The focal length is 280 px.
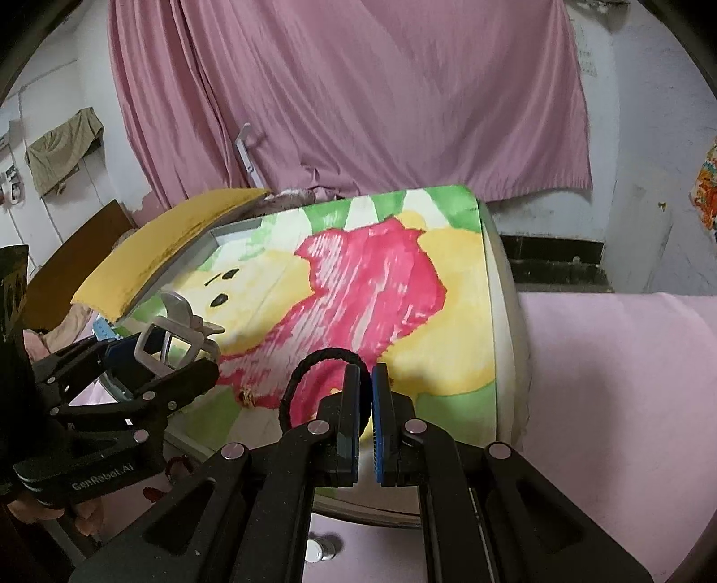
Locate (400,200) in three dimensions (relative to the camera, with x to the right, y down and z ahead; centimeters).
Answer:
(4.2, -10.3, 26.4)

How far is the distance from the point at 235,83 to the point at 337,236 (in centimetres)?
149.8

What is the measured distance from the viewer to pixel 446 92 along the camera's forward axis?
89.5 cm

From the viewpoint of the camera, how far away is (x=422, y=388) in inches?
5.69

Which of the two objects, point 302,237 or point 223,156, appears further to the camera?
point 223,156

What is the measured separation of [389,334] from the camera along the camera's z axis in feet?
0.583

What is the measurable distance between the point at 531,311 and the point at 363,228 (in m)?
0.178

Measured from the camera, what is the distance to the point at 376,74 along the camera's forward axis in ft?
3.008

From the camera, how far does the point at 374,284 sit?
21.7cm

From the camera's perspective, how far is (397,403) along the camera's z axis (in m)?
0.095

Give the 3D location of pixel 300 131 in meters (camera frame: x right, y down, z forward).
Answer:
(-0.294, -0.844, 1.151)

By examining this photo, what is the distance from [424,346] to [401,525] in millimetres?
108

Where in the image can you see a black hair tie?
(309,372)

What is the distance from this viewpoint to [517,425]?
8.7cm

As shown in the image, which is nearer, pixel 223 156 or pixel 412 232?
pixel 412 232

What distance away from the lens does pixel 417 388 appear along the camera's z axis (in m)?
0.146

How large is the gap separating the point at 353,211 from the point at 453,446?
25.7cm

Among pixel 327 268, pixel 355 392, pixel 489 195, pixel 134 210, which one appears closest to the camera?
pixel 355 392
